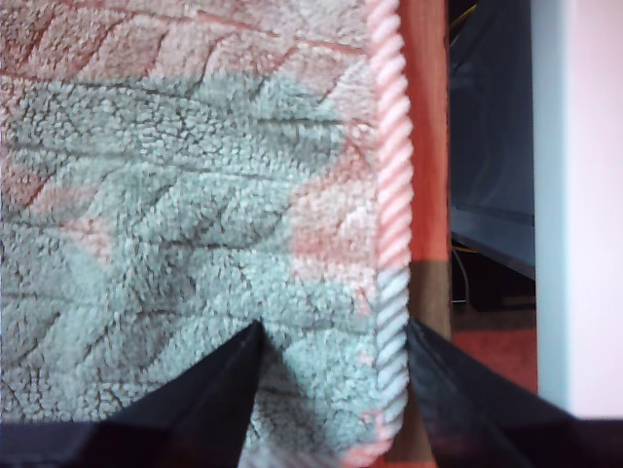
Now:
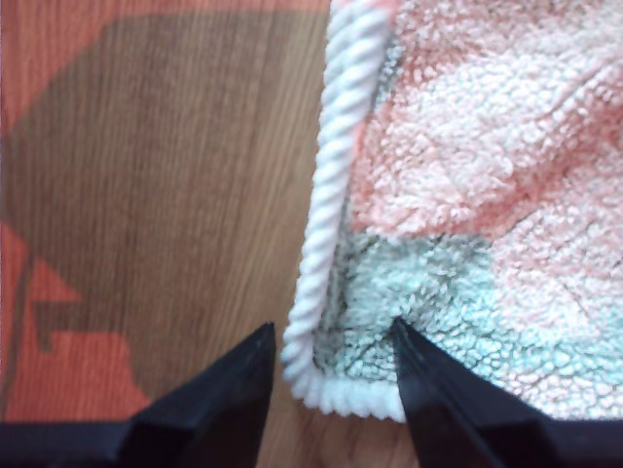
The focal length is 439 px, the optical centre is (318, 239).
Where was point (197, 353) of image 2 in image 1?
out of view
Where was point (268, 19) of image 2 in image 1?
out of view
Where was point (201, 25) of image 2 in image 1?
out of view
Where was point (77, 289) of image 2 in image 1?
out of view
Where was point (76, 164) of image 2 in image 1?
out of view
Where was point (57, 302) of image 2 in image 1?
out of view
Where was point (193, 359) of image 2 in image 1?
out of view
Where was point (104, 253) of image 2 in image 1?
out of view
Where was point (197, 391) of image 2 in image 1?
on the gripper
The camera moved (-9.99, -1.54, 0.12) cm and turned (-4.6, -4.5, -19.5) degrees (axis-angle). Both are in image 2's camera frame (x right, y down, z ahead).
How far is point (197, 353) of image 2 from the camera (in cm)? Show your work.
Same point in image 1: out of view, so can't triangulate
Estimated depth ≈ 15.2 cm
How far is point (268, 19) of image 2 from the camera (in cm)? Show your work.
Same point in image 1: out of view, so can't triangulate
Estimated depth ≈ 13.3 cm
